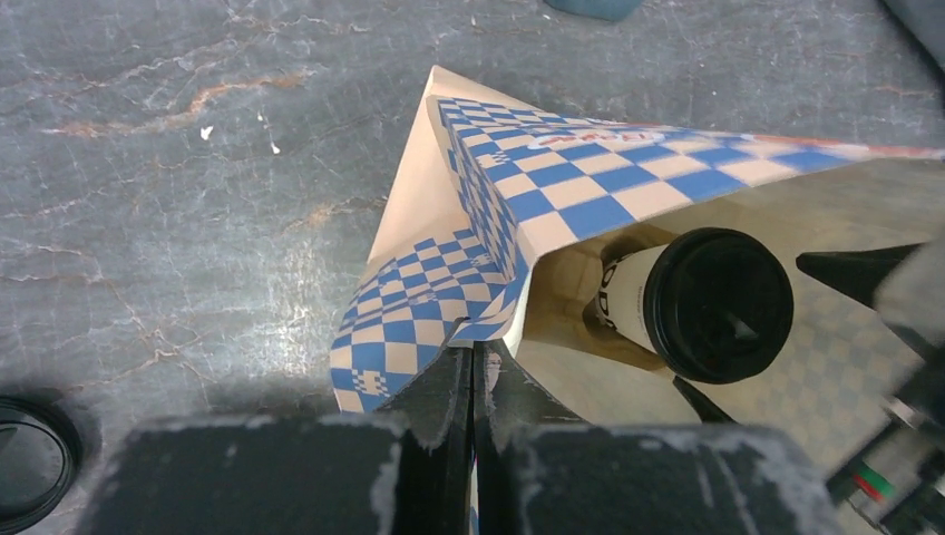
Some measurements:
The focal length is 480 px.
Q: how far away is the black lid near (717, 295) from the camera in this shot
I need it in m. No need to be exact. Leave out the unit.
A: 0.27
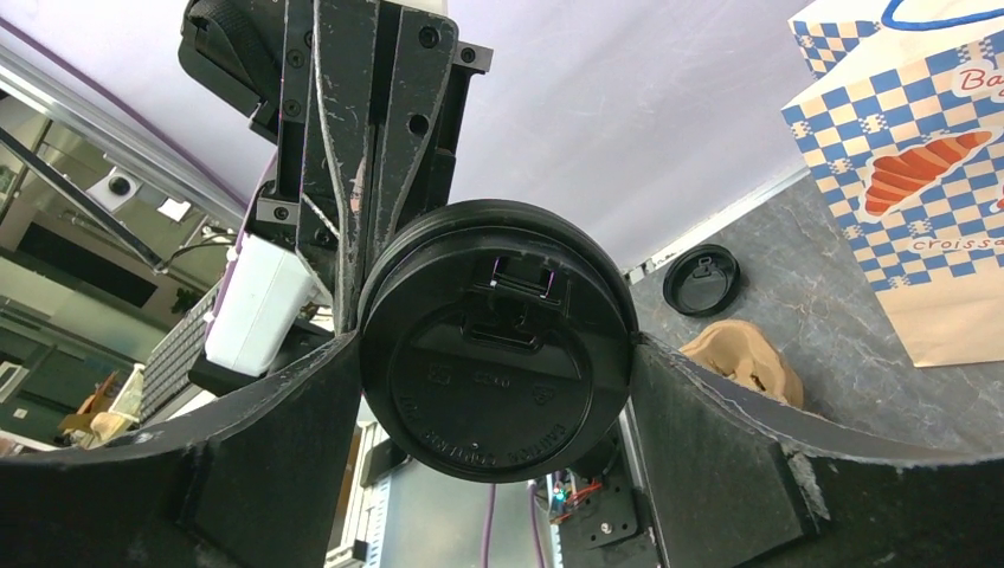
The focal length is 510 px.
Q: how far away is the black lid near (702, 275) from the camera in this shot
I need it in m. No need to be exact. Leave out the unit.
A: 0.63
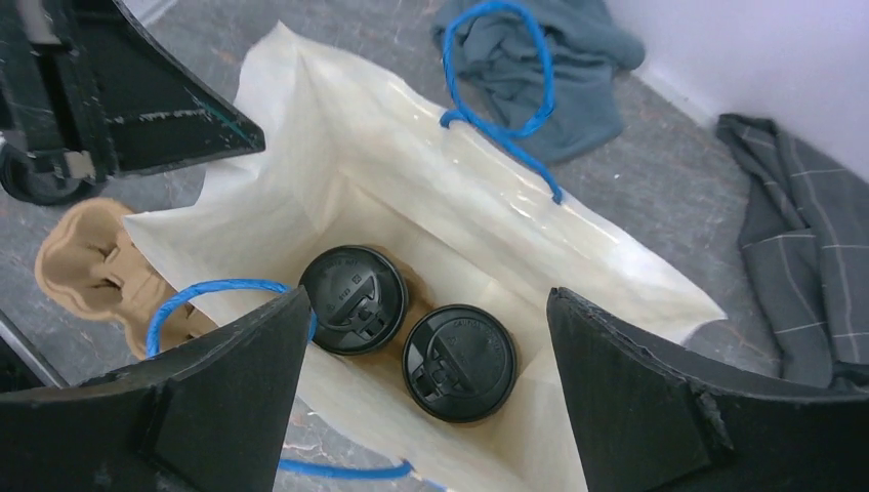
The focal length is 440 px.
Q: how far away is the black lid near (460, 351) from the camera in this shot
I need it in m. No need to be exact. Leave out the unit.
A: 0.34
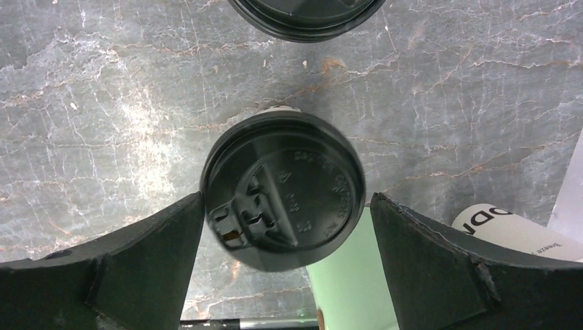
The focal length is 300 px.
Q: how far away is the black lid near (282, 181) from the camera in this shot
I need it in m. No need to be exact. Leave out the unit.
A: 0.14
